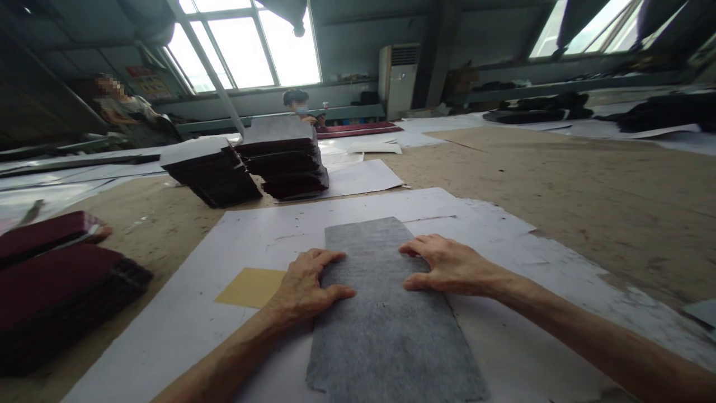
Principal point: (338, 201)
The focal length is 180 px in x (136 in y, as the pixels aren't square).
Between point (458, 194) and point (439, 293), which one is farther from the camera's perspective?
point (458, 194)

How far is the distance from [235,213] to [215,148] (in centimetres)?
22.0

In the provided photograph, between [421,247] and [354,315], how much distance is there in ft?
0.450

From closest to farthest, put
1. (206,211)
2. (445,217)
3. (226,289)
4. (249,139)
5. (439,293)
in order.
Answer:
(439,293) < (226,289) < (445,217) < (249,139) < (206,211)

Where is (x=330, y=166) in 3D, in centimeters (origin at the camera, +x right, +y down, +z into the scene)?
(-3.3, -18.8, 71.8)

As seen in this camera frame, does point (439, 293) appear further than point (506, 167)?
No

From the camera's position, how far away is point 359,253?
11.90 inches

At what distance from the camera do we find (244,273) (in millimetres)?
303

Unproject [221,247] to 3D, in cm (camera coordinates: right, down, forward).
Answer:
(-23.5, 12.3, 36.1)

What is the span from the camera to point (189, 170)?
1.366 ft

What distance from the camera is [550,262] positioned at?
261mm

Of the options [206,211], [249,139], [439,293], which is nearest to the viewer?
[439,293]

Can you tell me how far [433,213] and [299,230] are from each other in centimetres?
29.4

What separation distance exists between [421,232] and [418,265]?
97 millimetres

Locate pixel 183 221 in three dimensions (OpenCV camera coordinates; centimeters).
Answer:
(-40.4, 6.6, 46.7)

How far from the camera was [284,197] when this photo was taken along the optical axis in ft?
1.721

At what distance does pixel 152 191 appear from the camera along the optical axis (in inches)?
25.34

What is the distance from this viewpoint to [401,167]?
64.4 centimetres

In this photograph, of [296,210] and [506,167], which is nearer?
[296,210]

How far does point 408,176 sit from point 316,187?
29.8 centimetres

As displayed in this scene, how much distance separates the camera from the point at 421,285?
0.750ft

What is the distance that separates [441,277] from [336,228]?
0.221m

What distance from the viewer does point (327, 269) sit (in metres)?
0.279
